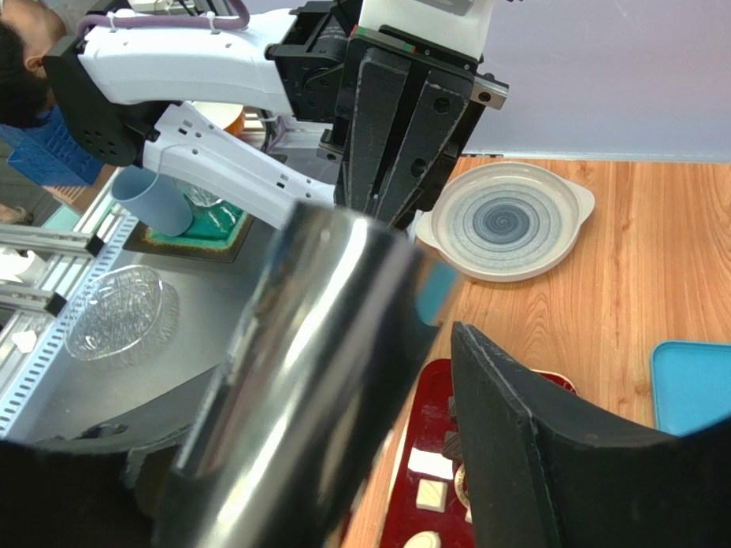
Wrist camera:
Query: Find the depth of point [551, 331]. Use millimeters.
Result: Depth: 567 mm.
Query: Distance between point [551, 331] and point [710, 69] please
Use millimeters.
Result: 373 mm
Query: 110 mm: is point [442, 71] farther than that from the camera?
Result: Yes.
Query: Can you estimate how far point [442, 71] is from point [685, 348] in millimeters?
Result: Just about 446 mm.
